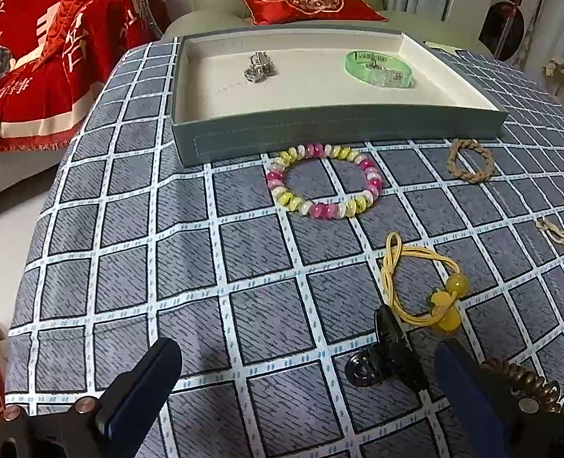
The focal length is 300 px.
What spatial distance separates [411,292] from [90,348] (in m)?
0.172

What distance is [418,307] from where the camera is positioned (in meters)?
0.141

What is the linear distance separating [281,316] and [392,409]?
0.222 feet

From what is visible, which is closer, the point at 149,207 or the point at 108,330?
the point at 108,330

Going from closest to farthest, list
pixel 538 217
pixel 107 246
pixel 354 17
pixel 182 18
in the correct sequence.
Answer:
pixel 107 246 → pixel 538 217 → pixel 182 18 → pixel 354 17

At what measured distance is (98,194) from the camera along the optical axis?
18.6 centimetres

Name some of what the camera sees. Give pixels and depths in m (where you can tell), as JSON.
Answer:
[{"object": "checked cloth", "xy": [206, 261], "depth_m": 0.157}, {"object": "green bangle", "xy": [378, 69]}, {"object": "pink-and-yellow bead bracelet", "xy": [324, 182]}, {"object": "tray", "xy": [339, 133], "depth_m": 0.208}, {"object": "braided brown ring", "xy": [470, 161]}, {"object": "brown coil tie", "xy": [521, 382]}]

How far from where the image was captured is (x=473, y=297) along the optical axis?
0.472 feet

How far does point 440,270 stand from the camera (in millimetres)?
154

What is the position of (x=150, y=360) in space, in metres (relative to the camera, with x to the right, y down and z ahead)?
(-0.045, 0.042, 0.087)

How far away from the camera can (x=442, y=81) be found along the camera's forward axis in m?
0.296

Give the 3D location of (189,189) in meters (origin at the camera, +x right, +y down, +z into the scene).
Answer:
(-0.059, -0.026, 0.187)

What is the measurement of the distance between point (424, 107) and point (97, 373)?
26.9 cm

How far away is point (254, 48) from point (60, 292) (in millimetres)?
328

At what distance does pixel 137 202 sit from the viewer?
0.602 ft

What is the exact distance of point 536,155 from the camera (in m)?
0.240

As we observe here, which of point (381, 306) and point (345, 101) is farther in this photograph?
point (345, 101)

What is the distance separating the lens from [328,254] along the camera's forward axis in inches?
6.29
